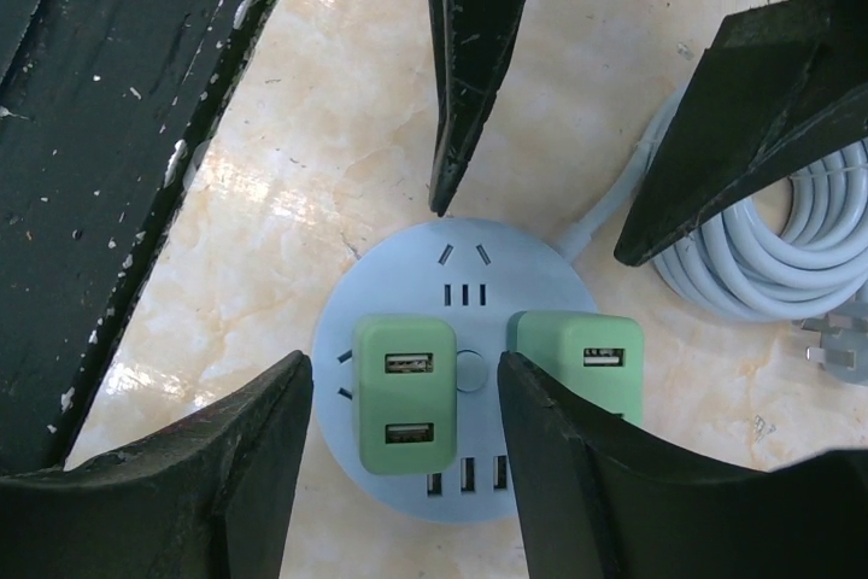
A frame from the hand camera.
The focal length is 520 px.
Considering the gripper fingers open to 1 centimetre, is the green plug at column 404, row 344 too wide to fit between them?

yes

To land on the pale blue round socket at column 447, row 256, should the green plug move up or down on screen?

up

